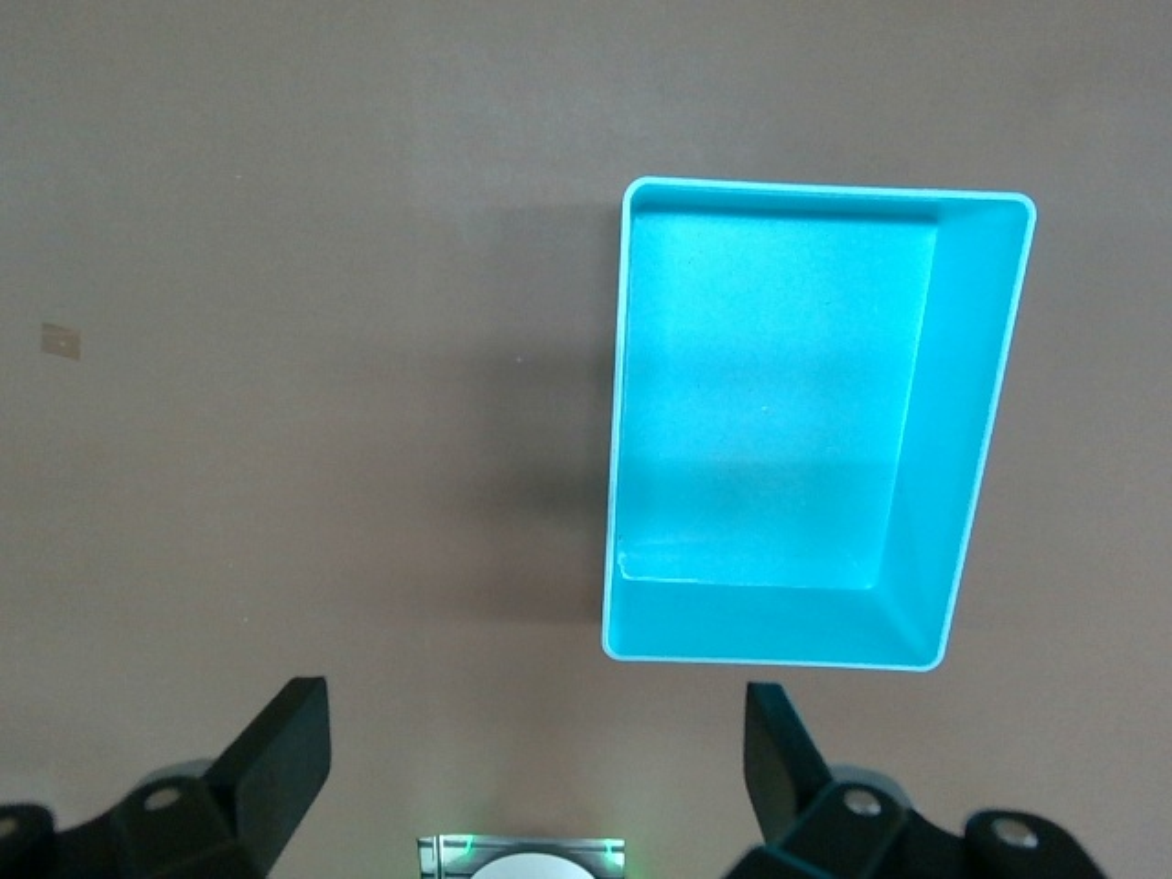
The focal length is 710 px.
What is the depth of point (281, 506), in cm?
57.4
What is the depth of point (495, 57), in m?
0.477
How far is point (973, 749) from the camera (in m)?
0.634
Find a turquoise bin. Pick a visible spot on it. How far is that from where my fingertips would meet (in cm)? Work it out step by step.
Where the fingertips would meet: pixel (543, 700), depth ≈ 16.4 cm
Turquoise bin: pixel (962, 460), depth ≈ 47.3 cm
Forward = object depth - fingertip depth = 47.3 - 16.4 = 30.9 cm
Right of the fingertips ≈ 26.0 cm
Down from the fingertips ≈ -4.8 cm
Total distance = sqrt(forward^2 + right^2 + down^2) = sqrt(30.9^2 + 26.0^2 + (-4.8)^2) = 40.7 cm
